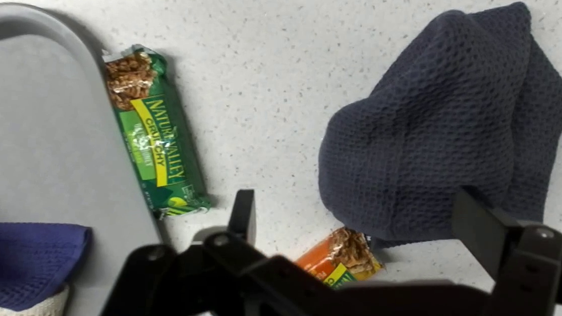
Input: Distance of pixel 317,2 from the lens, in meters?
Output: about 0.258 meters
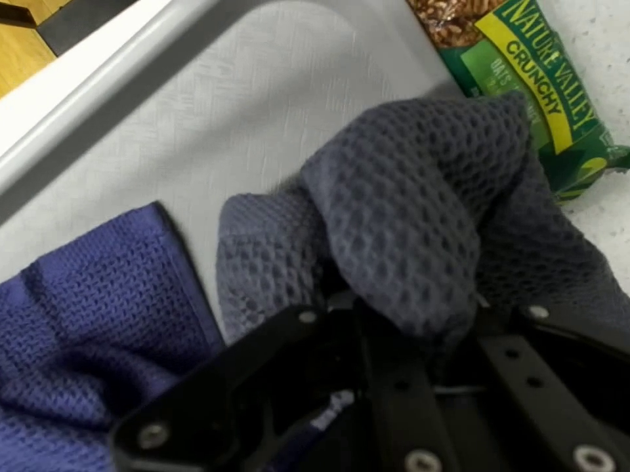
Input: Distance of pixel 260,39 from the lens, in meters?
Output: about 0.207 meters
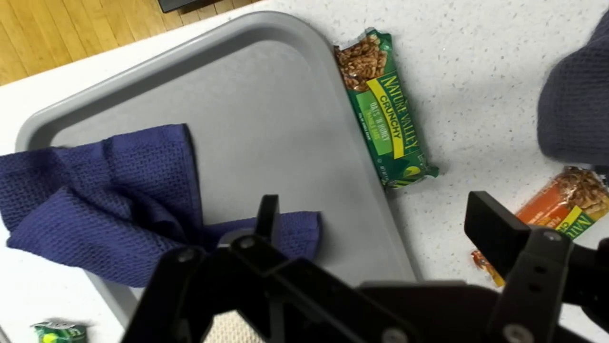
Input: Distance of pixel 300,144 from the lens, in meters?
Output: about 0.306 meters
